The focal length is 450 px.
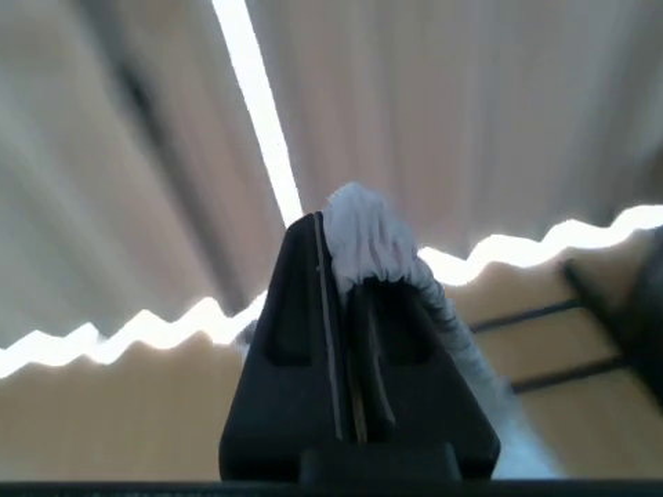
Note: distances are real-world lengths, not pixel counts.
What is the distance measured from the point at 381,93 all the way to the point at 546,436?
2.508ft

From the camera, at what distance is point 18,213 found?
93.1 cm

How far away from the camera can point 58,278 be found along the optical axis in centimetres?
109.3

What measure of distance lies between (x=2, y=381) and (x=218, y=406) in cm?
72.1

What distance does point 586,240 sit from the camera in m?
1.230

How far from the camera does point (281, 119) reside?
0.876 m

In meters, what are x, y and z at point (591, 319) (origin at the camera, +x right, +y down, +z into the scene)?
(0.612, 0.169, 1.096)

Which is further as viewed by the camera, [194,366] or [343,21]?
[194,366]

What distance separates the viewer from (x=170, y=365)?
1.216m

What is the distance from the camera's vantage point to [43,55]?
2.324ft

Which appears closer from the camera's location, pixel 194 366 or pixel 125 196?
pixel 125 196

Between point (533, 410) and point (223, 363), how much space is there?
761 millimetres

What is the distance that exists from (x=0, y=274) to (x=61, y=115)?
529 mm

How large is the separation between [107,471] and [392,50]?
115.0 centimetres

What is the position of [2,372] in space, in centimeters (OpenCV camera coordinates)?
(-101.1, 38.0, 127.3)

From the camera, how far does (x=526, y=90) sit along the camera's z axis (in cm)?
91.3

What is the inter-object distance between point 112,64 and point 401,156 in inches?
23.41

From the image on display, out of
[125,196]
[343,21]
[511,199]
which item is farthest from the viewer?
[511,199]

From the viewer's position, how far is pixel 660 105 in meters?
0.983

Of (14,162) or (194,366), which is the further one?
(194,366)

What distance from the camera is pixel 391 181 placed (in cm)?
103.0

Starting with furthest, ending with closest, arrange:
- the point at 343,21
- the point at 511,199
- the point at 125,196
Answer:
the point at 511,199 > the point at 125,196 > the point at 343,21

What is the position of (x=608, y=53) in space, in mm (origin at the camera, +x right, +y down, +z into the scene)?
(523, -371, 880)
